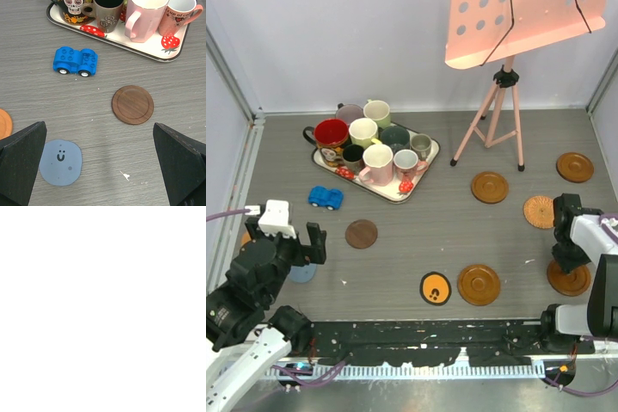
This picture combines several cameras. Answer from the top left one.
- Which is closer to your fingertips, the strawberry tray @ (144, 51) or the blue coaster @ (60, 161)?
- the blue coaster
- Q: lateral offset of the dark wood coaster @ (132, 104) from the end effector's fingertips.
- right 6.8cm
- How far in the gripper's pointing direction does the dark wood coaster @ (132, 104) lie beyond the fingertips?
- 17.0cm
